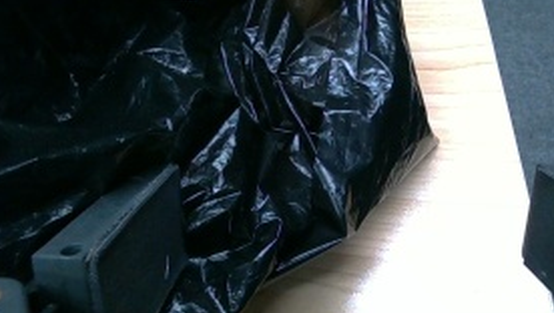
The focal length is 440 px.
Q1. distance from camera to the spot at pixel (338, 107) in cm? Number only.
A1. 10.6

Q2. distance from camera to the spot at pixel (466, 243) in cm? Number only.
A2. 12.8

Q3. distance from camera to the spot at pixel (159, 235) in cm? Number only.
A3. 8.4

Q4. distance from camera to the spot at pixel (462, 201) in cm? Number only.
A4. 13.8

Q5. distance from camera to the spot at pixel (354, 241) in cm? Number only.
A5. 13.5

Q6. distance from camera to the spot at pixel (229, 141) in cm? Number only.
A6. 10.1

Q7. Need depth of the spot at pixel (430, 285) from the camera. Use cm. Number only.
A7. 12.2

